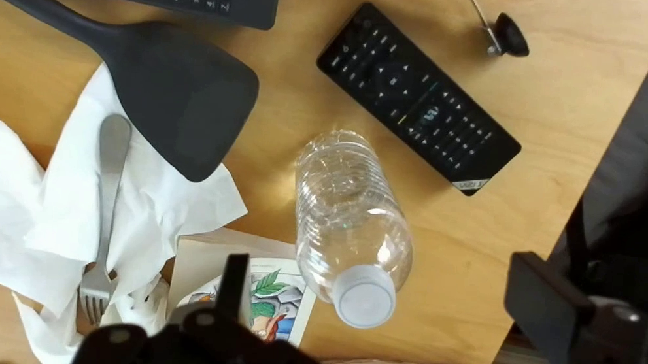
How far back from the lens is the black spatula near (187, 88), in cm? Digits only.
33.9

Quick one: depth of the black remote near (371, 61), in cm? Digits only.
33.1

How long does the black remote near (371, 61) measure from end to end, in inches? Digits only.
6.2

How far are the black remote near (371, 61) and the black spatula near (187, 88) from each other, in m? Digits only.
0.129

